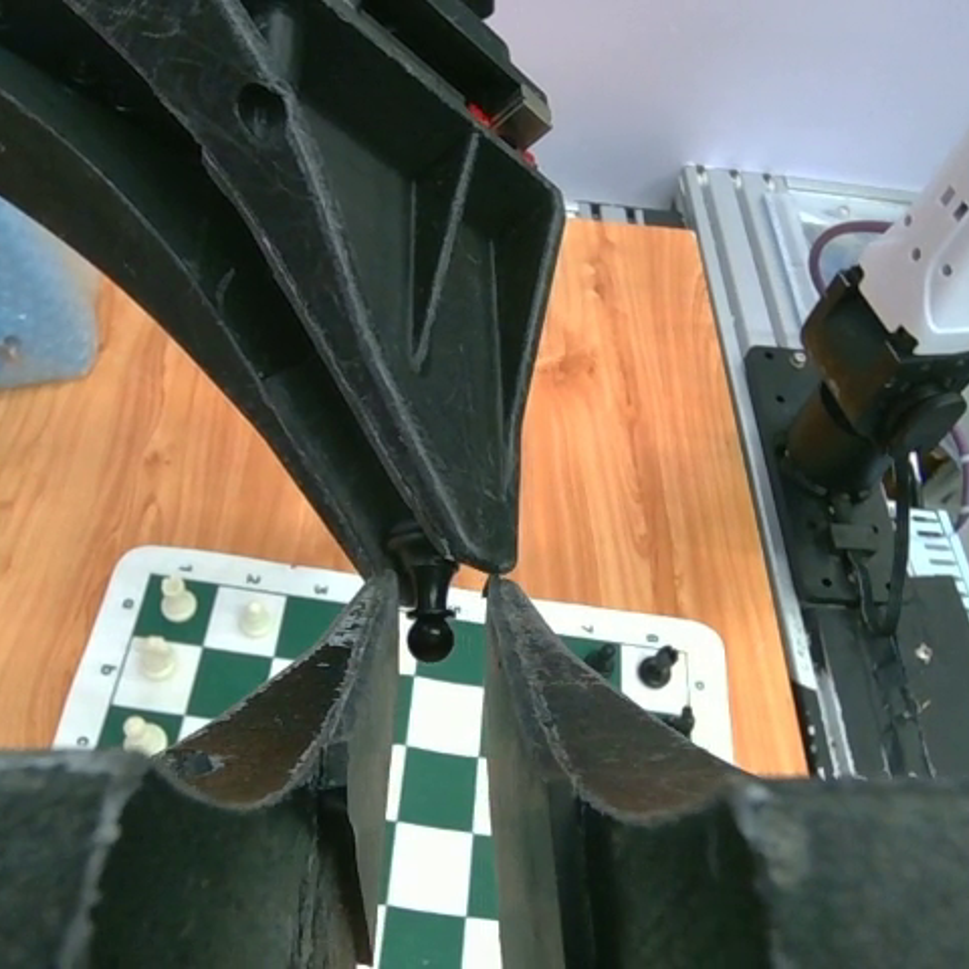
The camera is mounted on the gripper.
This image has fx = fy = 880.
How far away along the pointing direction is the board at (437, 927) from the gripper fingertips?
Measured along the approach axis, the fingertips are short of the board at (437, 927) by 0.014 meters.
